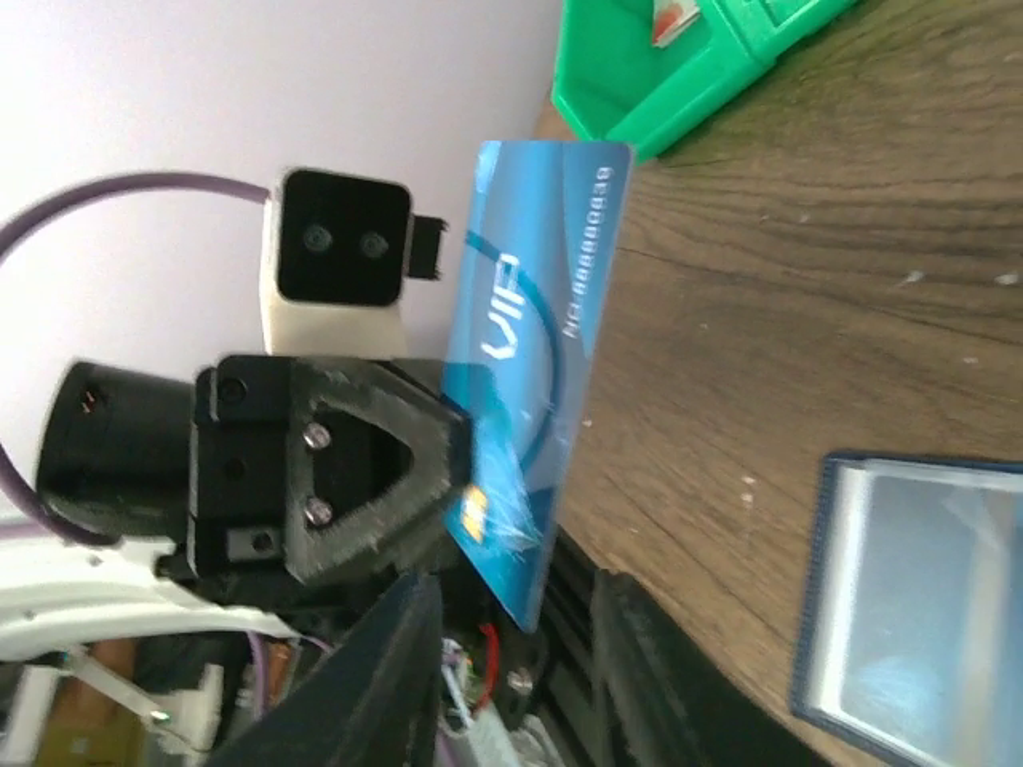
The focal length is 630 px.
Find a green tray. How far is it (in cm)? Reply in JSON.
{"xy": [624, 88], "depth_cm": 42.5}
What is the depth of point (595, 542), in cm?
37.8
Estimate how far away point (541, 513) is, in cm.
10.8
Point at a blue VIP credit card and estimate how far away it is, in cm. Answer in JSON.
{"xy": [549, 198], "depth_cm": 10.8}
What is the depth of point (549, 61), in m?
0.68
